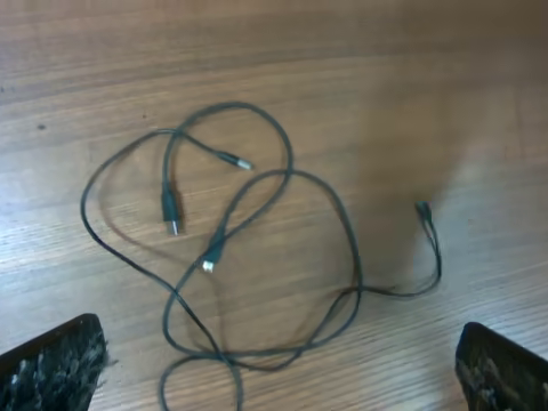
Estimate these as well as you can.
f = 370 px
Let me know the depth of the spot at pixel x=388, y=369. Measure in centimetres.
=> Depth: 38.8 cm.
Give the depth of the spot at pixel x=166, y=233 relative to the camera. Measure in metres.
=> Looks like 0.348 m.
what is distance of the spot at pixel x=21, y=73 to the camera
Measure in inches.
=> 12.9 in from the camera.
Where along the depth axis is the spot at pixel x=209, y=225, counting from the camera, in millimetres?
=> About 356 mm.
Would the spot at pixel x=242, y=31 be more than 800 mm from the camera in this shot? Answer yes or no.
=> No.
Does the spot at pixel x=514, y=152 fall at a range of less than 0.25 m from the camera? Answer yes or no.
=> No.
